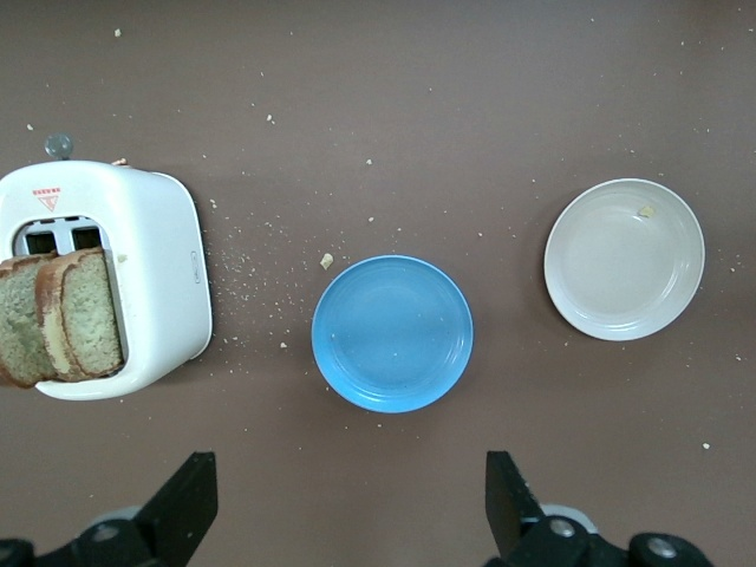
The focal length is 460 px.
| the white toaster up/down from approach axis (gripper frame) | Up by 11 cm. |
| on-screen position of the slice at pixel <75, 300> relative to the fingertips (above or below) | Above. |
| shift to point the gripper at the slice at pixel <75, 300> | Left by 24 cm, then up by 3 cm. |
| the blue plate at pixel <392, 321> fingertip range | 41 cm. |
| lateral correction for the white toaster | Left by 27 cm. |
